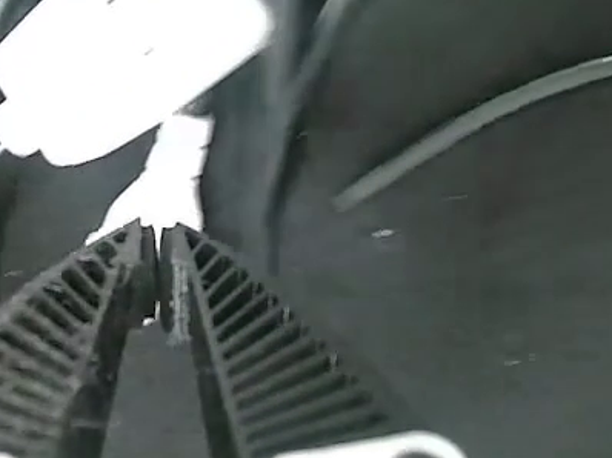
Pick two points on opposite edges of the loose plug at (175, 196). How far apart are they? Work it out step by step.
True size: about 1.7 cm
Edge pixels: (142, 174), (202, 214)
Apparent size = sqrt((202 - 142)^2 + (214 - 174)^2) = 72 px
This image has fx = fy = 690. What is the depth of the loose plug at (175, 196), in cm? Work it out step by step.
Distance = focal length * true size / apparent size = 690 * 1.7 / 72 = 16.3 cm
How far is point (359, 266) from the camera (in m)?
0.164
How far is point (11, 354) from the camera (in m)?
0.094
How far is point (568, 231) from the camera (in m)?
0.159
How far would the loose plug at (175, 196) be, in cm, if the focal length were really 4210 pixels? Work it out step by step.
Distance = focal length * true size / apparent size = 4210 * 1.7 / 72 = 99.4 cm
